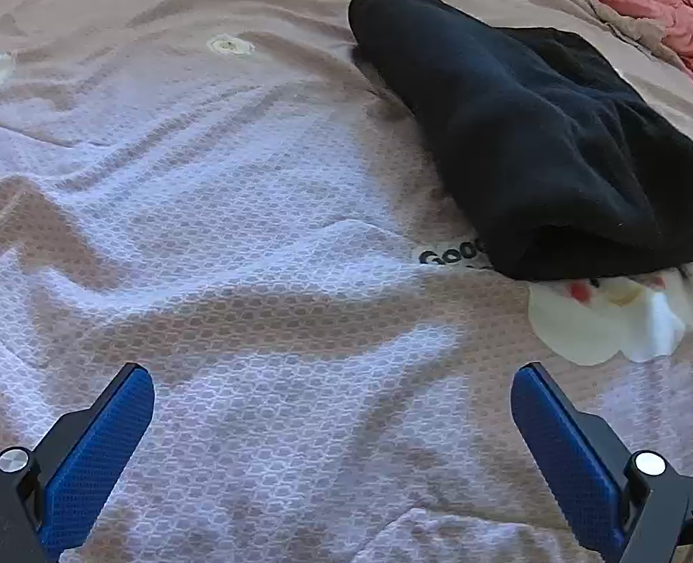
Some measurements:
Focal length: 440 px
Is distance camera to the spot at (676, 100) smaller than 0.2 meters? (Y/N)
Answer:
N
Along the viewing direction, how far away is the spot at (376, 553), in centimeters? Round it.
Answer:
About 12 centimeters
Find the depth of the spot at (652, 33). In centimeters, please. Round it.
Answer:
About 51 centimeters
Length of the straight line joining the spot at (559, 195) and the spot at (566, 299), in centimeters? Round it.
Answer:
About 6 centimeters
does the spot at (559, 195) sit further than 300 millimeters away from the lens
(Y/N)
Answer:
N
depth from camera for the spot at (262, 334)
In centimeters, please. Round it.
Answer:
About 15 centimeters
